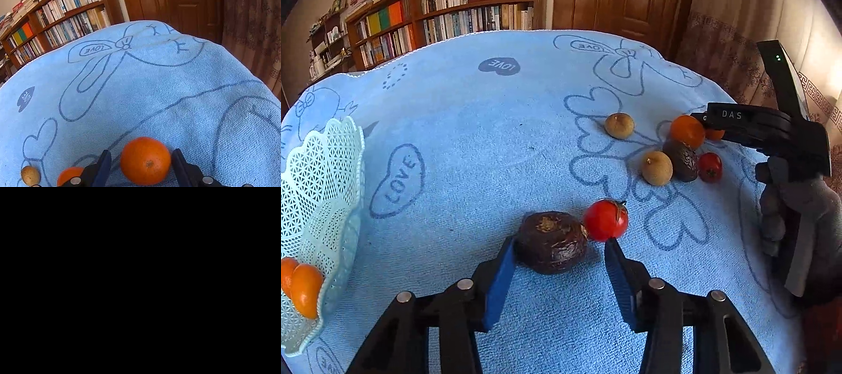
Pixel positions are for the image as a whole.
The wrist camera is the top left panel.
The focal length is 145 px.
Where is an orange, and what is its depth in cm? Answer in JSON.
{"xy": [145, 161], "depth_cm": 9.6}
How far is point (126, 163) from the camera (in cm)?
10.0
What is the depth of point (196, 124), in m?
0.129
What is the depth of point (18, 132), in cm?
18.5
